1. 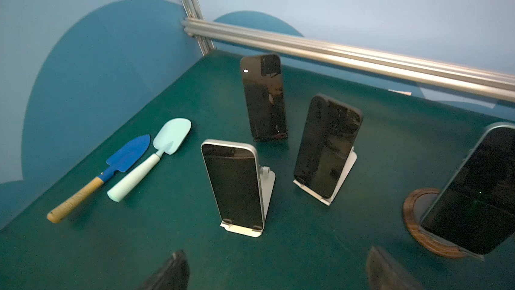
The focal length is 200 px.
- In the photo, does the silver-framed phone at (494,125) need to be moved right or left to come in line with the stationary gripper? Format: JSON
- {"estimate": "left"}
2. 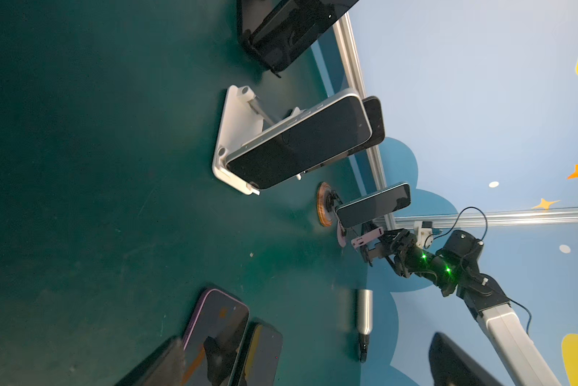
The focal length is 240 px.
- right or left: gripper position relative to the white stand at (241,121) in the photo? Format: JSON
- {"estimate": "right"}
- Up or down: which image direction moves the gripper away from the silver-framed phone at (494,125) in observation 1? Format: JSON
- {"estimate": "down"}
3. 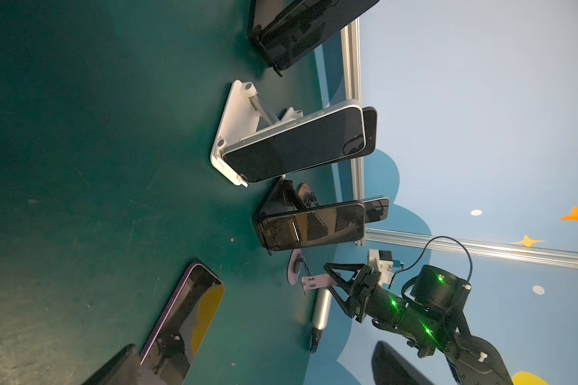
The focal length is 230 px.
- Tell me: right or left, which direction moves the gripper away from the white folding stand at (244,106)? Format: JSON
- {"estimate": "right"}
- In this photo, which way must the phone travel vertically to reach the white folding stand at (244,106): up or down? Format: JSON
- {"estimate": "up"}
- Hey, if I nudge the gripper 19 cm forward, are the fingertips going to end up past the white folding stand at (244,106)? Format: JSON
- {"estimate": false}
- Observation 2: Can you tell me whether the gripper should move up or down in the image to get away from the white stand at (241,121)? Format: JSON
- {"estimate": "down"}
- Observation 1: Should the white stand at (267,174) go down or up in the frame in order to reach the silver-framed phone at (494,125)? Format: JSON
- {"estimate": "up"}
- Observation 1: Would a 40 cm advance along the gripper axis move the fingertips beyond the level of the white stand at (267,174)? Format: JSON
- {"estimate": true}
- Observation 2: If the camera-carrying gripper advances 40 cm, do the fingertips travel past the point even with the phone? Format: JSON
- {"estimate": true}
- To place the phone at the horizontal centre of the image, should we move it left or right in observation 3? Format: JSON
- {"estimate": "right"}
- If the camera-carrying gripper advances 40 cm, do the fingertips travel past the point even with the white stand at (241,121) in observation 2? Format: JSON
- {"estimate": true}
